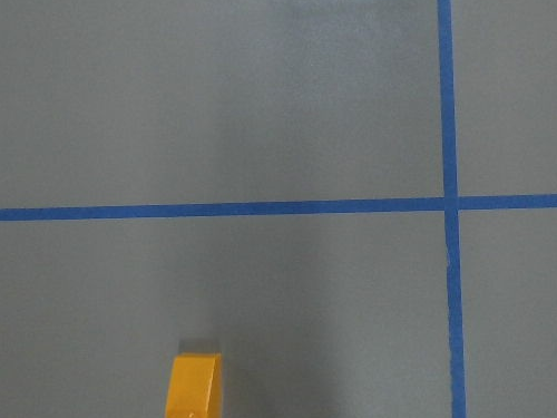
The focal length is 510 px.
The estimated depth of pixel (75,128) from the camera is 42.7 cm.
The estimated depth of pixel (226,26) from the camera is 41.6 cm.
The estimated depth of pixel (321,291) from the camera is 39.2 cm.
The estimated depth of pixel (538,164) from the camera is 37.7 cm.
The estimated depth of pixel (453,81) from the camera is 39.0 cm.
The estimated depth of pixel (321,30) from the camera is 40.6 cm.
